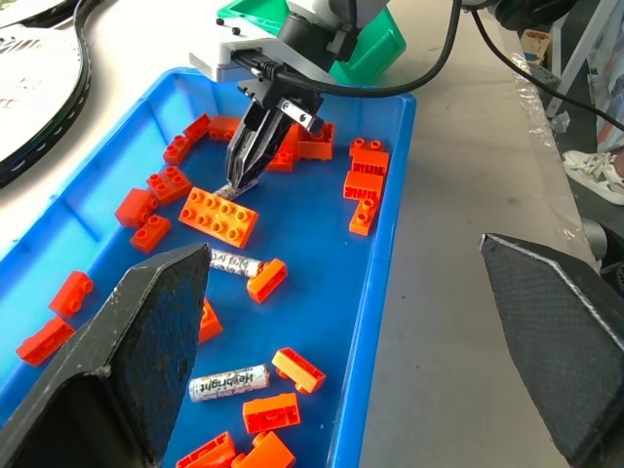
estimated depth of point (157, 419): 67 millimetres
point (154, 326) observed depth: 67 millimetres
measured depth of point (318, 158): 335 millimetres
